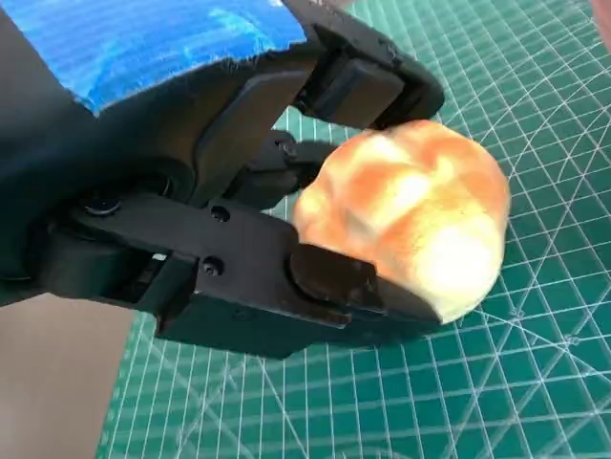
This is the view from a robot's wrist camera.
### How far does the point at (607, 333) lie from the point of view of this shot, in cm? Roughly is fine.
10

